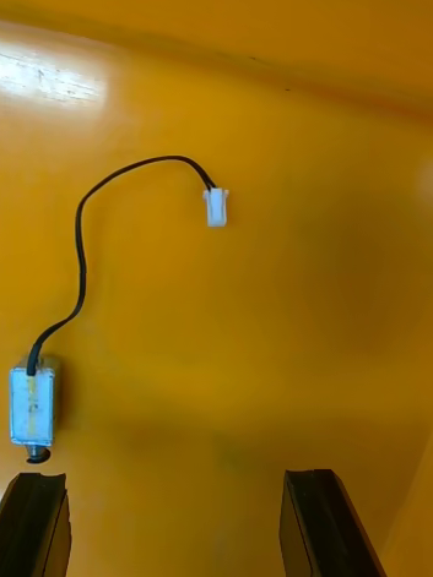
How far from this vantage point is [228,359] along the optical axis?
0.133 meters

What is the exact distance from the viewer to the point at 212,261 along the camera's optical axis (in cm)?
12.5

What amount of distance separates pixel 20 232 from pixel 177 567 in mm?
111

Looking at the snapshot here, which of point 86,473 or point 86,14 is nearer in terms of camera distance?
point 86,14

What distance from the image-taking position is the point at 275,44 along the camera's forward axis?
4.37 inches

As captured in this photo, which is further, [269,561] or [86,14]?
[269,561]

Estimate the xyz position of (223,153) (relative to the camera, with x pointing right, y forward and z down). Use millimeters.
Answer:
(2, 117, -33)

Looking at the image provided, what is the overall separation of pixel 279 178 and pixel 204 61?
33 millimetres

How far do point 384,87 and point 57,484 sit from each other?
11.7 centimetres

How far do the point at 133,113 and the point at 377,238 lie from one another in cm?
6.9

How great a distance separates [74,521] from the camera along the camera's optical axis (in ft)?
0.469

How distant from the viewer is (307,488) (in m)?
0.103

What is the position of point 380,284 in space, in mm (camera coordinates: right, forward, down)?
(43, 130, -1)

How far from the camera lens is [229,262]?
12.5 centimetres

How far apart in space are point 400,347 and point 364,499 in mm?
48

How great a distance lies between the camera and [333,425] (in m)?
0.141

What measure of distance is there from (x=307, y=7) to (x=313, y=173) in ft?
0.125

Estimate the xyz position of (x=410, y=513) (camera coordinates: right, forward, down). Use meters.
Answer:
(0.057, 0.150, 0.067)

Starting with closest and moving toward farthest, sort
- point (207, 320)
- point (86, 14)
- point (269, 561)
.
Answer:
point (86, 14), point (207, 320), point (269, 561)

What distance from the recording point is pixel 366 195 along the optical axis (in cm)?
12.3

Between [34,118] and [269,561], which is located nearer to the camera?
[34,118]

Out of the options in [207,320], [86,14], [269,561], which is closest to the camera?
[86,14]

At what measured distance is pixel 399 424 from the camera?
0.142m
